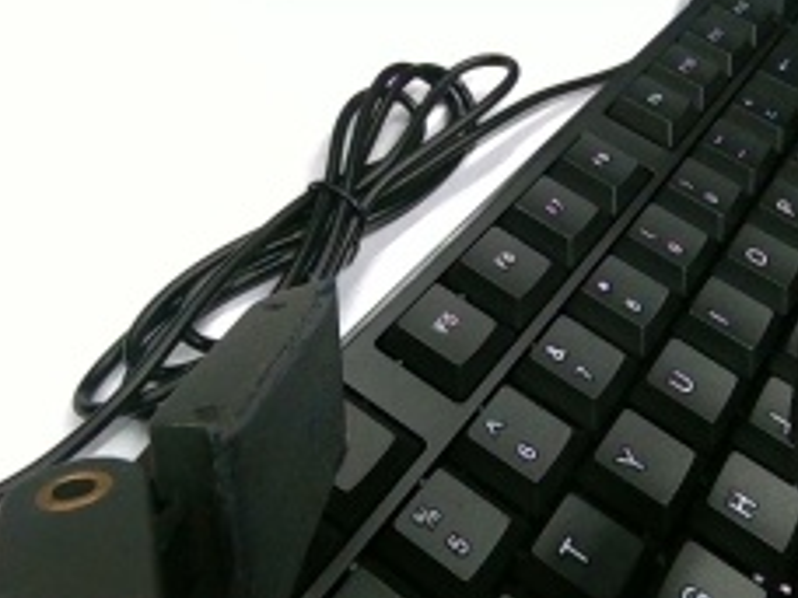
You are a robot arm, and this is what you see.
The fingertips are 4 cm off the work surface.
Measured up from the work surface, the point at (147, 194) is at 0 cm.
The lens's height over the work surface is 13 cm.
